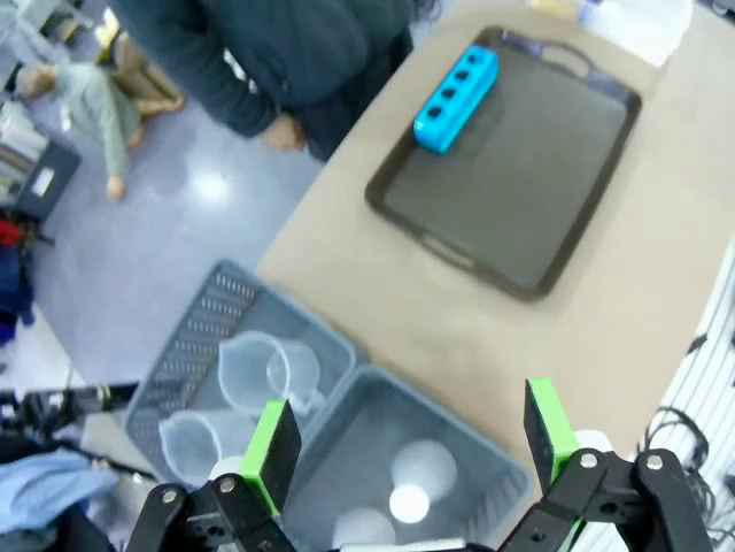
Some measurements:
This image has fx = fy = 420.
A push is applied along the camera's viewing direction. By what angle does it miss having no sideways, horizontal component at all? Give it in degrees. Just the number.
18

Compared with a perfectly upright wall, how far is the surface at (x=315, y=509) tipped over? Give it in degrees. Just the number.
90

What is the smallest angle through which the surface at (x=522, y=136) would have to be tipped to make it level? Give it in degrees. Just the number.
0

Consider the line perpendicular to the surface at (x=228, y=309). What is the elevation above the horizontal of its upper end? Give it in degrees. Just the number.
1

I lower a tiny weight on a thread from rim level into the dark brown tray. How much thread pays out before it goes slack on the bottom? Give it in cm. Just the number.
2.1

